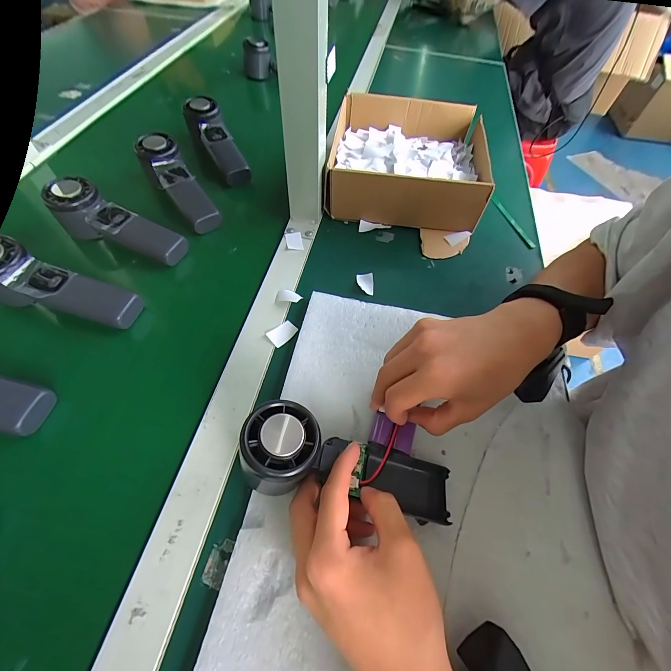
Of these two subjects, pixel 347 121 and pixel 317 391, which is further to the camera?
pixel 347 121

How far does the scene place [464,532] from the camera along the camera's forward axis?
0.813 feet

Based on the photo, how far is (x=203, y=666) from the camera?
20.1 centimetres

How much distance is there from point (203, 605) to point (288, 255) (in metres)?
0.342

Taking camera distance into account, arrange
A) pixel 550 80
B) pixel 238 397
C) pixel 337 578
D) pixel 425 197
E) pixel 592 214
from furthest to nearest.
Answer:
1. pixel 592 214
2. pixel 550 80
3. pixel 425 197
4. pixel 238 397
5. pixel 337 578

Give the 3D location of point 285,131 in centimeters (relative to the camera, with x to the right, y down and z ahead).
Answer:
(-5.3, -21.7, 34.4)

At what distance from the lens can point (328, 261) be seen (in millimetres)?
405

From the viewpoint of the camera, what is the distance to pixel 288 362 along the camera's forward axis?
0.318 meters

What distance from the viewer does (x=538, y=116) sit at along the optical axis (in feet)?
3.675

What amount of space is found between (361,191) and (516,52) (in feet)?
4.734

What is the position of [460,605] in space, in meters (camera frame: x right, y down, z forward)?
(0.087, 0.187, 0.224)

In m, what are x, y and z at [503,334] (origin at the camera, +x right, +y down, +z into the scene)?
(0.119, -0.001, 0.229)

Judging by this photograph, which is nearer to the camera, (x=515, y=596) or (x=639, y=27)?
(x=515, y=596)

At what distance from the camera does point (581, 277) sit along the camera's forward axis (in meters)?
0.304

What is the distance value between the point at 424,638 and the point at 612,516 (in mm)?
171

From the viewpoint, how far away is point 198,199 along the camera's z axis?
0.423 metres

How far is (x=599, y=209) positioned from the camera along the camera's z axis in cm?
113.5

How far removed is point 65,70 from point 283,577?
2203mm

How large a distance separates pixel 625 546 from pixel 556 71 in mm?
1382

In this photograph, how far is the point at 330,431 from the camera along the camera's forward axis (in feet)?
0.943

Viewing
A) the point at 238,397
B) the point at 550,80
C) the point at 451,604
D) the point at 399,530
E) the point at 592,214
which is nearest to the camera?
the point at 399,530

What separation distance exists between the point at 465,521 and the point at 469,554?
21mm

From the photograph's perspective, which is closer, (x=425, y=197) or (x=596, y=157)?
(x=425, y=197)
